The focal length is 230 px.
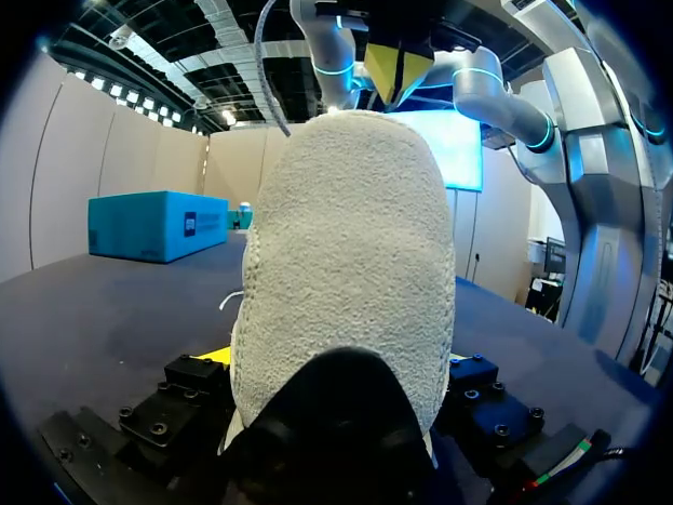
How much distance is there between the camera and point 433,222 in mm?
66

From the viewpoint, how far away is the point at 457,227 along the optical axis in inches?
86.69

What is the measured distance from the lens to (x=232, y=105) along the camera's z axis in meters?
4.460

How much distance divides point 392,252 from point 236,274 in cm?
34.8

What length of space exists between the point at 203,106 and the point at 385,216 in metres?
6.461

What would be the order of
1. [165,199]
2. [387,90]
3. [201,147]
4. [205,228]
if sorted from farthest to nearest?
[201,147] > [205,228] > [165,199] > [387,90]

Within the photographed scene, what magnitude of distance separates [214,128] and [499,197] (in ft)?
21.416

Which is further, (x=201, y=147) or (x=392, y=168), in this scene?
(x=201, y=147)

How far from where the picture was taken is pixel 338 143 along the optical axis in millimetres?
67

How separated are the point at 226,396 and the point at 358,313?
5.9 centimetres

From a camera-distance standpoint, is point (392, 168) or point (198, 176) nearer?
point (392, 168)

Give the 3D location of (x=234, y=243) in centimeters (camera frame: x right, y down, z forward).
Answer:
(-31.7, -2.8, 66.6)

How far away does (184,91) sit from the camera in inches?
132.32

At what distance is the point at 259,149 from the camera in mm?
2302

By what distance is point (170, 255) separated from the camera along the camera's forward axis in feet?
1.198

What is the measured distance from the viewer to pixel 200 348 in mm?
143

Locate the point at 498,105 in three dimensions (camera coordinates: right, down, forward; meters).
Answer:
(0.337, -0.308, 0.309)

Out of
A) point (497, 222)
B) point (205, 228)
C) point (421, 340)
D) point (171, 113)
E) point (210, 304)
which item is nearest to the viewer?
point (421, 340)

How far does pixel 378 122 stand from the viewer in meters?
0.069

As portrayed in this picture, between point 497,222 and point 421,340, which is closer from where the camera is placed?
point 421,340

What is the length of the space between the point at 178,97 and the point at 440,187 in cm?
641.8

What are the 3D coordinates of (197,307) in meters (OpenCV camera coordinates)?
(-0.150, 0.059, 0.209)

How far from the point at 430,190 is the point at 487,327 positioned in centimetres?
24.7
